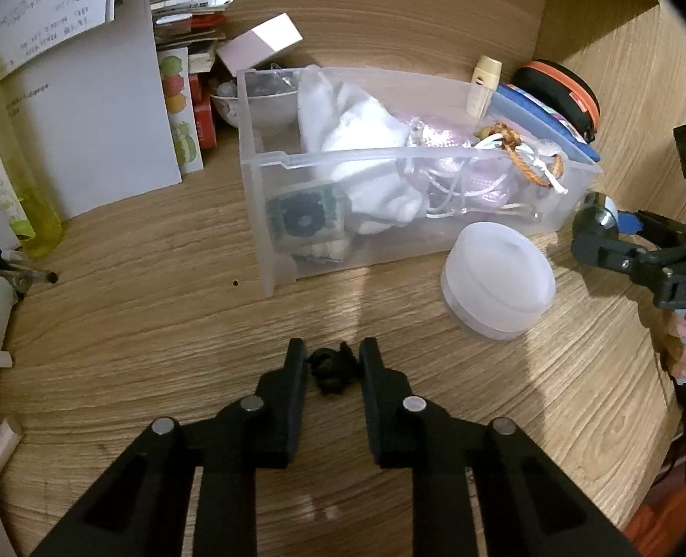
camera range to the small black clip at (333, 371) (metres): 0.116
the white round jar at (499, 284) depth (metres): 0.129
the bin at (257, 212) range from camera (metres): 0.106
est. distance the bin at (257, 212) to the small black clip at (333, 371) (metres): 0.069
